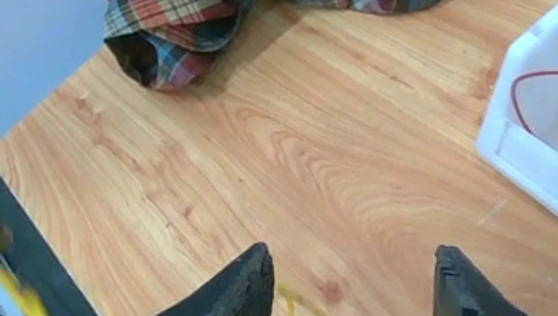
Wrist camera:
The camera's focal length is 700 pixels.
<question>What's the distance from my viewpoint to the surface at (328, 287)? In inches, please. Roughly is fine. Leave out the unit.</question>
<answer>16</answer>
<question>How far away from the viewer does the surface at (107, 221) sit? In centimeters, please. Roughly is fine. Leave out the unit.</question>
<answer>52</answer>
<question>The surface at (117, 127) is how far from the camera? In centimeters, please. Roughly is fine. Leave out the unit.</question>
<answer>57</answer>
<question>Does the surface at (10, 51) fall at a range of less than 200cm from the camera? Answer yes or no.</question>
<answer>Yes.</answer>
